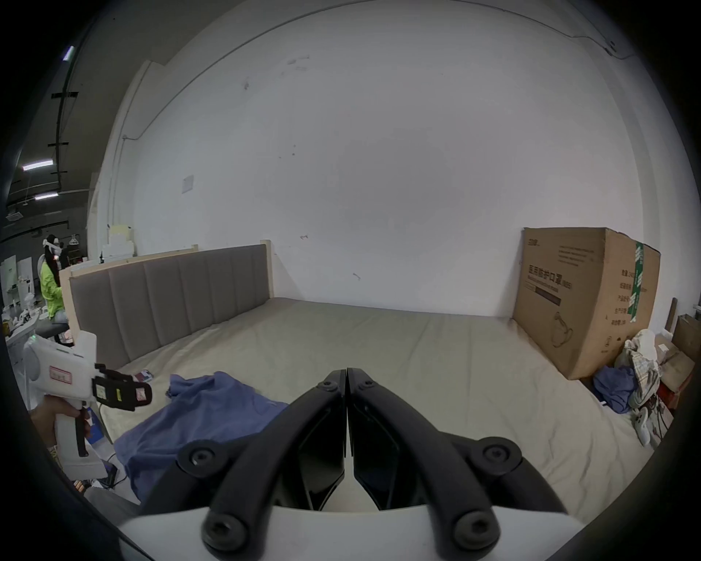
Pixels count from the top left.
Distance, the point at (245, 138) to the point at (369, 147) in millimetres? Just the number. 1002
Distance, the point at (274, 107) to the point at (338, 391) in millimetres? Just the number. 1750
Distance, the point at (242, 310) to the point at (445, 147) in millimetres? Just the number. 1430
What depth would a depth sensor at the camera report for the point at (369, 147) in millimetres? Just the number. 998
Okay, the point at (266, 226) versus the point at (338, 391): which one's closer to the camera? point at (338, 391)
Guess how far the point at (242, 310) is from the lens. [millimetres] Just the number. 1071
